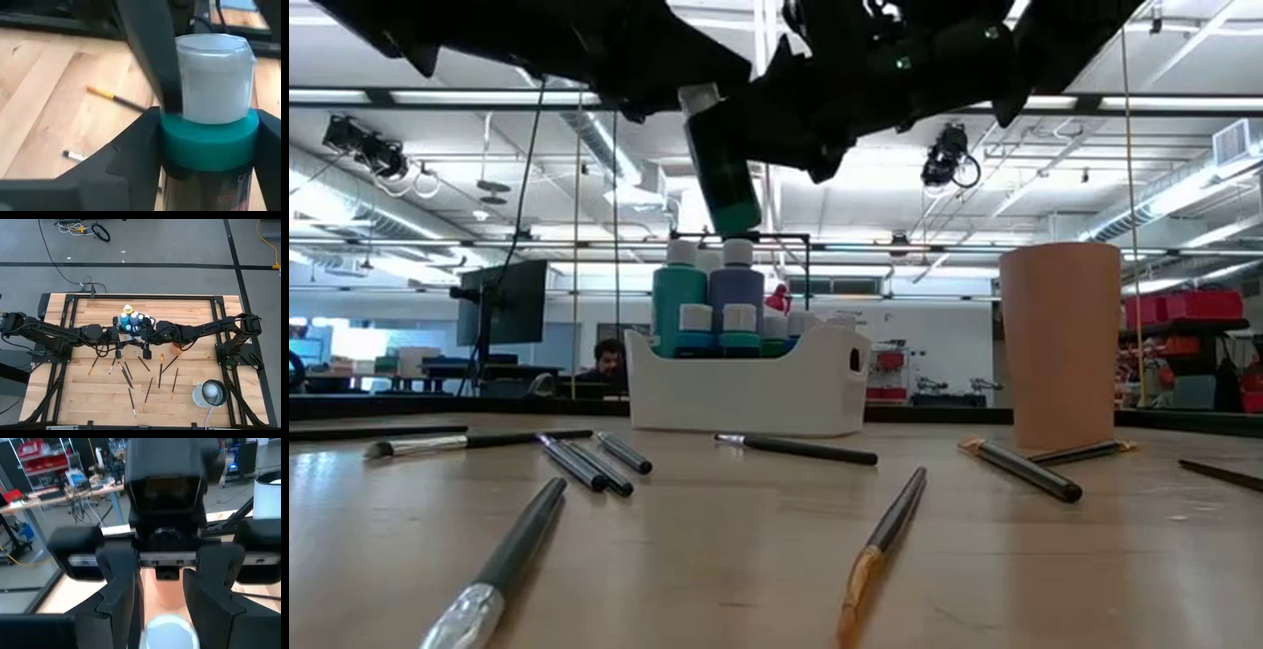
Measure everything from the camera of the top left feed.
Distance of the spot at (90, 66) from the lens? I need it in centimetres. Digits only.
45.1
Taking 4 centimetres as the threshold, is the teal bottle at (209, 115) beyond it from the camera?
Yep
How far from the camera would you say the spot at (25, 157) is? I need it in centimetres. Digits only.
33.5
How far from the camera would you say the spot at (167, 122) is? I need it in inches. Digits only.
3.5
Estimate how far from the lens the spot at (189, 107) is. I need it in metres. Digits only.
0.083
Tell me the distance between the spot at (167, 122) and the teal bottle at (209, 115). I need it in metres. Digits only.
0.014
